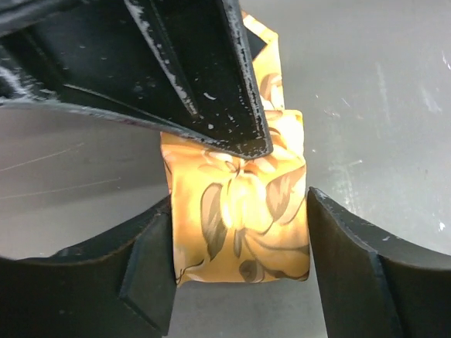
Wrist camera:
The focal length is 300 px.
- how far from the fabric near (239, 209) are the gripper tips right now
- Around 0.034 metres.
